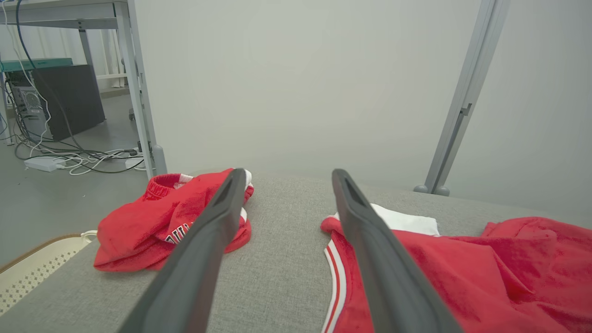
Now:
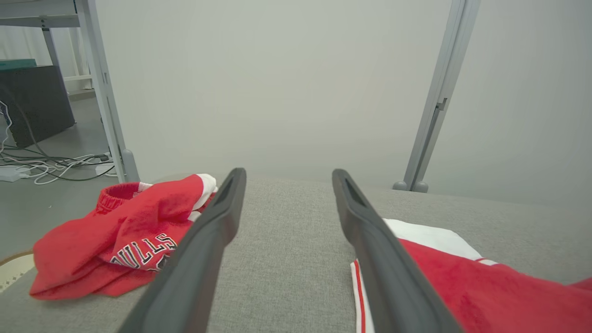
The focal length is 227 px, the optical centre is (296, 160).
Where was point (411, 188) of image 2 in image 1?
[432, 191]
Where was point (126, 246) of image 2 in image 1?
[179, 227]
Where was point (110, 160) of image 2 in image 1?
[139, 154]
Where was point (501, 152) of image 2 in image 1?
[526, 159]
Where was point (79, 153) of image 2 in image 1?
[109, 147]
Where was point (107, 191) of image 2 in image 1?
[155, 180]
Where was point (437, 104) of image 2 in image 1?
[462, 109]
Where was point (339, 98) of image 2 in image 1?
[362, 101]
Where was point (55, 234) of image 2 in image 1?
[117, 214]
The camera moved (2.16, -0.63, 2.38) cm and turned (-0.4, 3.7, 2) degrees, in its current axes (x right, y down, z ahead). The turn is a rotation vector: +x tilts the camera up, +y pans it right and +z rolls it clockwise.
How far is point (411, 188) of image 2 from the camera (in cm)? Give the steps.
Match in image 1: (432, 191)
Lens distortion: small
With the camera's turn undone = (432, 191) rotated by (0.4, -3.7, -2) degrees = (414, 184)
Parallax in y = 184 - 188 = -4 px, too small to triangulate
Estimated depth ≈ 72.8 cm
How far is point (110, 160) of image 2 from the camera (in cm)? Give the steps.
Match in image 1: (139, 154)
Lens distortion: small
With the camera's turn undone = (139, 154) rotated by (0.4, -3.7, -2) degrees = (116, 158)
Parallax in x = 116 - 110 = 6 px, too small to triangulate
Estimated depth ≈ 120.1 cm
